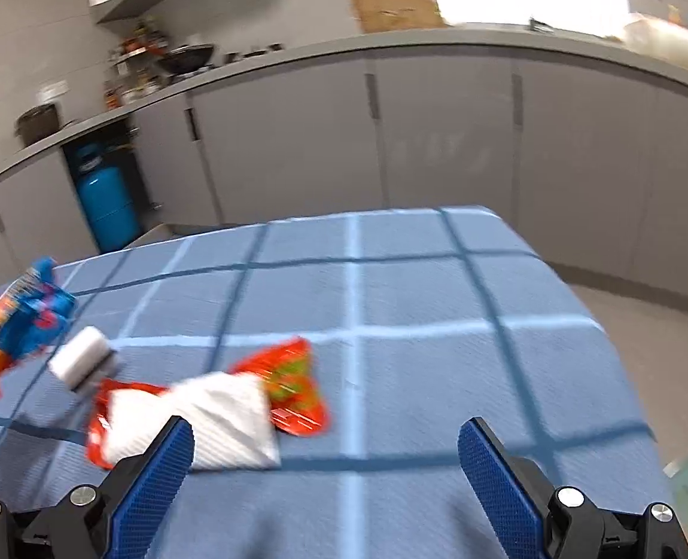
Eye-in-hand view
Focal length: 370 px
Give an estimate of the distance between the white crumpled napkin at x=210, y=421 and the bench at x=442, y=313. [centimetres]
=> ~18.1 cm
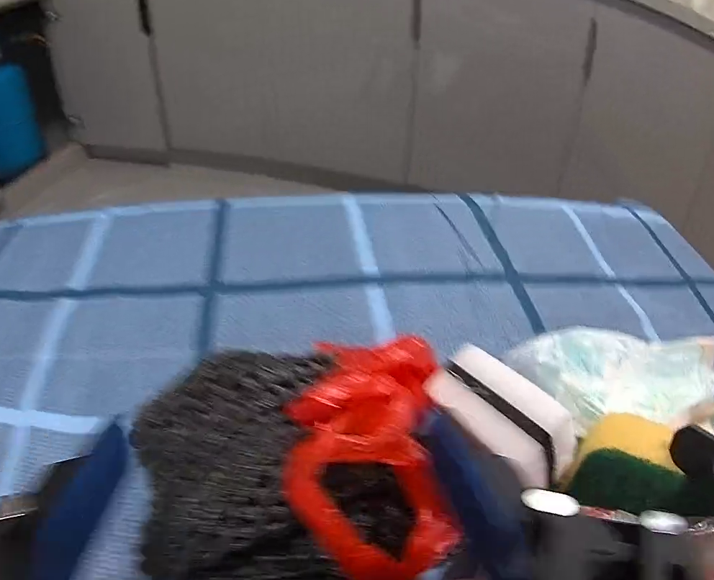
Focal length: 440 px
Give an estimate of the distance between the spot at pixel x=97, y=304 and the spot at pixel x=235, y=42. [centimetres]
=> ~108.8 cm
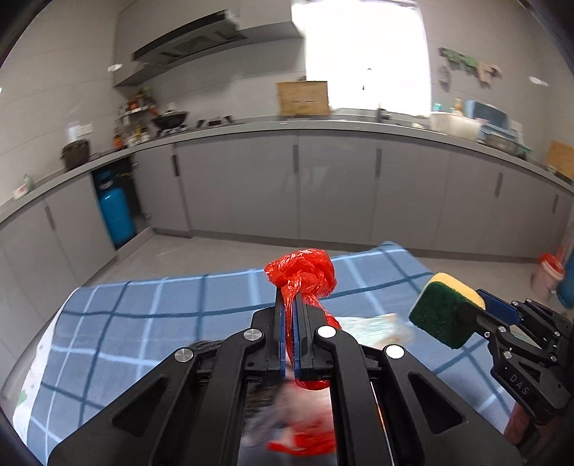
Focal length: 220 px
Give an estimate of the distance between the blue gas cylinder at x=115, y=215 and the sponge at x=441, y=310. [centimetres]
=> ~186.5 cm
